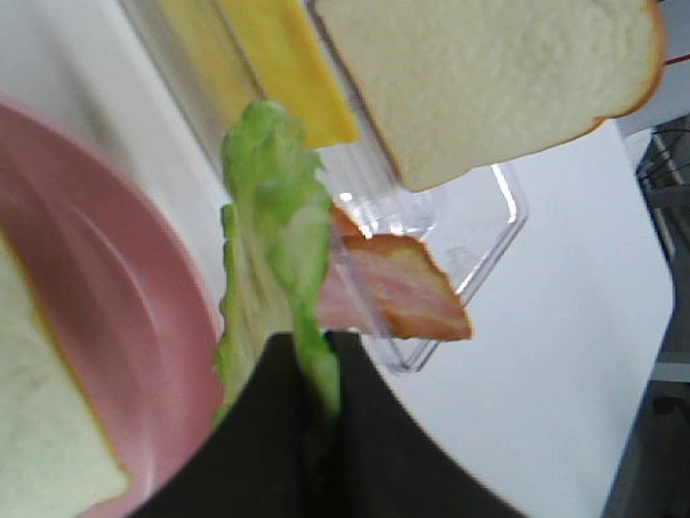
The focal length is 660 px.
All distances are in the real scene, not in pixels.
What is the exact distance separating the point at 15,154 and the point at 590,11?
0.221 metres

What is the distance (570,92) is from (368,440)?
24.1 centimetres

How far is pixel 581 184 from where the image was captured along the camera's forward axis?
1.707 ft

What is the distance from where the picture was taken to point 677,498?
2.506 m

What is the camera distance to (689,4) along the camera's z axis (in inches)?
58.58

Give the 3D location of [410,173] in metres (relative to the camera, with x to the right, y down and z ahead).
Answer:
(0.033, -0.044, 0.337)

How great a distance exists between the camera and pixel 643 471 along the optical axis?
233.6 cm

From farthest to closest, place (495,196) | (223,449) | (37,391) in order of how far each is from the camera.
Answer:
(495,196), (37,391), (223,449)

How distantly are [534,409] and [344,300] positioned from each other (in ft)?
0.720

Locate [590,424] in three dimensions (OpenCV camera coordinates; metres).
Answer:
(0.169, 0.113, 0.484)

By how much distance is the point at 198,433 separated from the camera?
0.742ft

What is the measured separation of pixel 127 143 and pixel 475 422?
247 millimetres

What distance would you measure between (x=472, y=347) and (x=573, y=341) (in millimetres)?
124

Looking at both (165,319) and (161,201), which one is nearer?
(165,319)

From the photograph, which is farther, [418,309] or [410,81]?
[410,81]

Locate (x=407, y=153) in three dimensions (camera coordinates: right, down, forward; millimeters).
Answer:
(31, -53, 331)

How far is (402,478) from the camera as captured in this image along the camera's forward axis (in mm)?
76

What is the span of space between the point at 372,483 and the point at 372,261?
0.166m

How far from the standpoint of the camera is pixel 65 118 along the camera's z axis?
222 mm

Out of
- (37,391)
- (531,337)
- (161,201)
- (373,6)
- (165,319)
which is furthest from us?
(531,337)

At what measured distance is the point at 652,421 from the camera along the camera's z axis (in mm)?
2438

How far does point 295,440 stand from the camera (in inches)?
3.37
